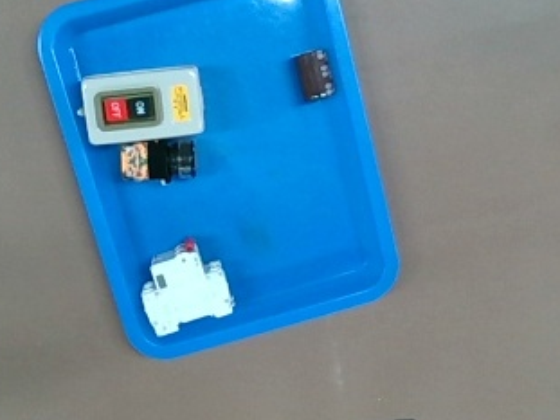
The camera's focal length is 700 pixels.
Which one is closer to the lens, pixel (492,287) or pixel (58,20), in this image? pixel (58,20)
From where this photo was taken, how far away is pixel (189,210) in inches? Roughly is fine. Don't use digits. twenty-six inches
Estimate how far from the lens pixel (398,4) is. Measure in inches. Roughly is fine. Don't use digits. twenty-five inches
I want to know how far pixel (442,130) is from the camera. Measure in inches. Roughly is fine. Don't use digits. twenty-seven inches
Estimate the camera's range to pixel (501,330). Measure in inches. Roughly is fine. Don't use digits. twenty-nine inches
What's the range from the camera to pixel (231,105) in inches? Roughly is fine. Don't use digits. twenty-five inches
